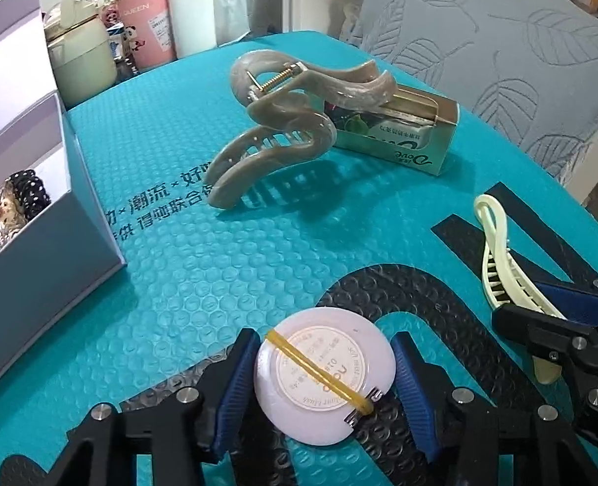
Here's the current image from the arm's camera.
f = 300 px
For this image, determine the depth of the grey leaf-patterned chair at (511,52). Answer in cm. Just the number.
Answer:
23.4
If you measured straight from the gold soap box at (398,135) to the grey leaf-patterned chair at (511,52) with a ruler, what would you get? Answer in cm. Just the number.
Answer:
24.4
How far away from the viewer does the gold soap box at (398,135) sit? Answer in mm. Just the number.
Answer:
177
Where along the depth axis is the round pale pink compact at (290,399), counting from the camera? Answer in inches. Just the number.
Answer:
3.8
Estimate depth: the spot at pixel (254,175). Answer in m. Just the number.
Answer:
0.155
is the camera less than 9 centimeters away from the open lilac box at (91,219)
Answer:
No.
